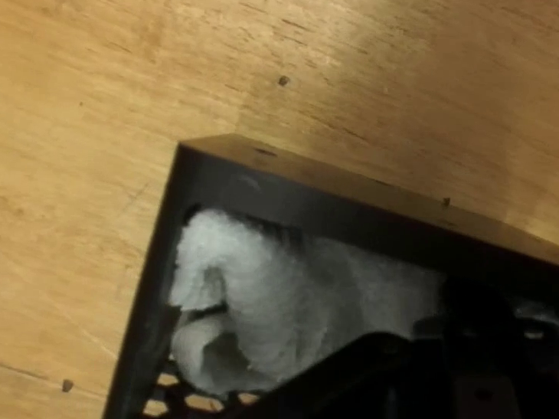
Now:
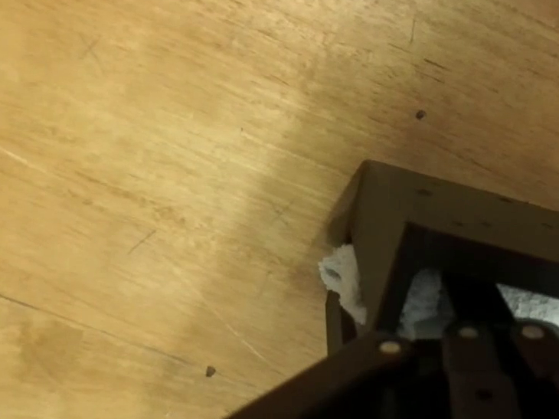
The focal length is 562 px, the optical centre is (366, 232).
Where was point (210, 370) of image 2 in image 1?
[67, 384]
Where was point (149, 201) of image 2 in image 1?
out of view
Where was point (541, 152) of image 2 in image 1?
[421, 117]
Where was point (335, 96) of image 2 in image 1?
[185, 63]
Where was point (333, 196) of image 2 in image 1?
hidden
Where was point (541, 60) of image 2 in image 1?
[411, 17]
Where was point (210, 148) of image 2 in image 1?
[46, 126]
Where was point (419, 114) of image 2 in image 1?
[282, 80]
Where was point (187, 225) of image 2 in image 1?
[25, 216]
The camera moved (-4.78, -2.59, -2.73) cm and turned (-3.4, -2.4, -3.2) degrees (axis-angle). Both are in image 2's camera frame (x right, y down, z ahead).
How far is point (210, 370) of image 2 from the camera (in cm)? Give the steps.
In image 1: (67, 384)
Lens distortion: small
Corrected for the turn = (67, 384) rotated by (3.4, 2.4, 3.2) degrees = (93, 330)
Shift in x = 93 − 210 = -117 px
Pixels from centre = 93 − 366 = -273 px
Depth = (focal length × move right − pixels from centre × move ahead) ÷ shift = (562 × (-4.78) − (-273) × (-2.73)) ÷ (-117) = (-2686.36 − 745.29) ÷ (-117) = -3431.65 ÷ (-117) = 29.3 cm
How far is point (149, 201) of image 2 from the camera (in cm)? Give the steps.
In image 1: out of view, so can't triangulate
Estimated depth ≈ 27.0 cm
